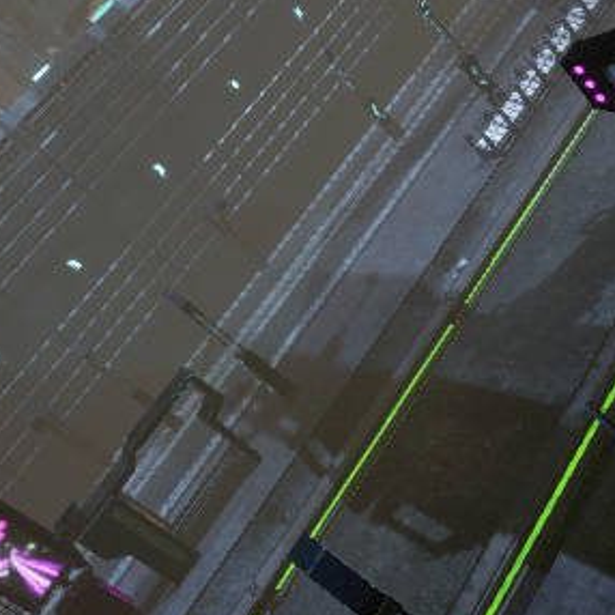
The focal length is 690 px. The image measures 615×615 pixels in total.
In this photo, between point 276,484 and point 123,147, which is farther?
point 123,147

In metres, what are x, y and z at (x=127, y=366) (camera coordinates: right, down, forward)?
(-8.73, 2.74, 33.77)

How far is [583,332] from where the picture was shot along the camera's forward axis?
17.4 m

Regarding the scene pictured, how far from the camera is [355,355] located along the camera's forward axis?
22736mm

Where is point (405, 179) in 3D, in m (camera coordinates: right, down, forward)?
(4.26, -5.67, 29.63)

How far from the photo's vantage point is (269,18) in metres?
35.7

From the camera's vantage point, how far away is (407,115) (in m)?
35.3

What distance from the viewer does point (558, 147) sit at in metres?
22.7

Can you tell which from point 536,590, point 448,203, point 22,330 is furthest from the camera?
point 22,330

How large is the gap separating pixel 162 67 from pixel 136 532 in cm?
2234

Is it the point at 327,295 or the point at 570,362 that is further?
the point at 327,295

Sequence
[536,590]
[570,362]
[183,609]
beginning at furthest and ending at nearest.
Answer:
1. [183,609]
2. [570,362]
3. [536,590]

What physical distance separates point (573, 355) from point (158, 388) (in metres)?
22.4

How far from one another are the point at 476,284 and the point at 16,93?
5999 centimetres

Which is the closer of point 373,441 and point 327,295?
point 373,441

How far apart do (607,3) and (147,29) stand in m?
21.4

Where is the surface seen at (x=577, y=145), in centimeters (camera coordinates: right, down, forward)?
(916, -558, 2298)

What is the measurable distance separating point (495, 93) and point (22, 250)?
2167 centimetres

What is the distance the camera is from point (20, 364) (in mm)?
31674

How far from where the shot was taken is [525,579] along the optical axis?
14.1 meters

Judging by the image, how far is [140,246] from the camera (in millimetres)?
33385

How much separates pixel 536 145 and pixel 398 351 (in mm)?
9222

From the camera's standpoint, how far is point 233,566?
20.7 meters
